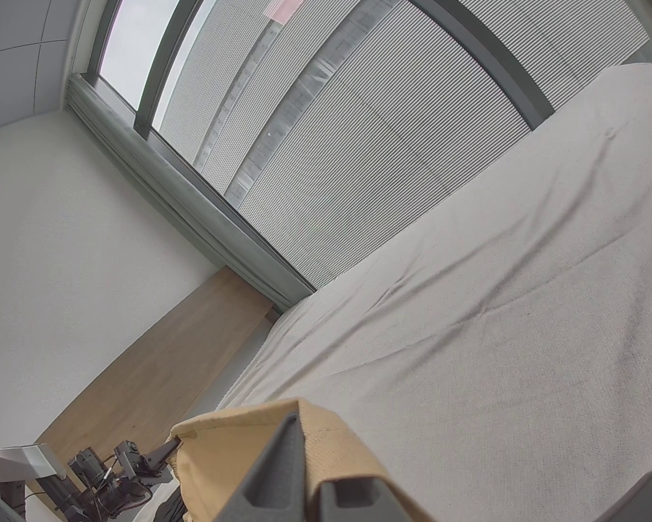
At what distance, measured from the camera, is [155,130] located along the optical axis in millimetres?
1382

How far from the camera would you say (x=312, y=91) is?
99.5cm

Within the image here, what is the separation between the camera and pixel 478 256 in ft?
1.426

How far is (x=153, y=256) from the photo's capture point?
125.1 centimetres

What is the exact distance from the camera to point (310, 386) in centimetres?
53.7

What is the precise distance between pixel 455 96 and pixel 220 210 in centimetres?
127.1

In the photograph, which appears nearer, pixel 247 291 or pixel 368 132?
pixel 368 132

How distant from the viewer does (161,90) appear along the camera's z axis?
120.9 centimetres

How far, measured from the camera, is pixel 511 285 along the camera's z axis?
316 mm

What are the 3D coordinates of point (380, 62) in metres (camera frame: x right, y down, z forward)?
(0.228, -0.808, 0.857)

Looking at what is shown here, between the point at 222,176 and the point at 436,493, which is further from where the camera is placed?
the point at 222,176

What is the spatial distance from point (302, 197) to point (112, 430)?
1.358m

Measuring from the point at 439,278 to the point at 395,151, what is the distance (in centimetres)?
71.8

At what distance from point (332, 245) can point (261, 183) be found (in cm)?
50.9

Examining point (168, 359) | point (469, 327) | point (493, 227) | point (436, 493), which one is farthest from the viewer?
point (168, 359)

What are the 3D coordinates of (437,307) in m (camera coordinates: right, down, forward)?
(0.201, 0.081, 0.421)

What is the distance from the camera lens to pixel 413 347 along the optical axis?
0.386 m

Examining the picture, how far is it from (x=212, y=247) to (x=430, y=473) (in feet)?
4.812

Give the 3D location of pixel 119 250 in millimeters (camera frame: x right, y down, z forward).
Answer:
(-1145, -80, 1123)

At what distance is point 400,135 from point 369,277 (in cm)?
61.4

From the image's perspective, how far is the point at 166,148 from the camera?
54.25 inches

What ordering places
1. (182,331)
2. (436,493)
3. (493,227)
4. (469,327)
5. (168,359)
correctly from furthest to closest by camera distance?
(182,331) → (168,359) → (493,227) → (469,327) → (436,493)

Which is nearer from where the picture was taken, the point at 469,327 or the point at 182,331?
the point at 469,327
